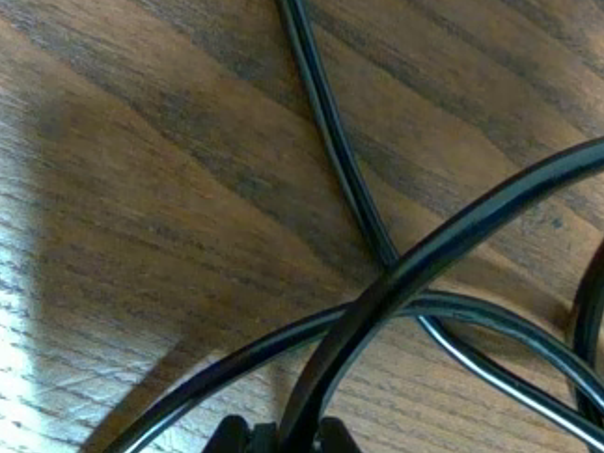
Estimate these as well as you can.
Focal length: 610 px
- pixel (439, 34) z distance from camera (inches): 4.3
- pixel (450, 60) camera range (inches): 4.3
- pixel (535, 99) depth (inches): 4.6
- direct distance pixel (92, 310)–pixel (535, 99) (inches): 3.5
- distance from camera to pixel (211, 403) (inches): 4.4
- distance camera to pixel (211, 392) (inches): 4.3
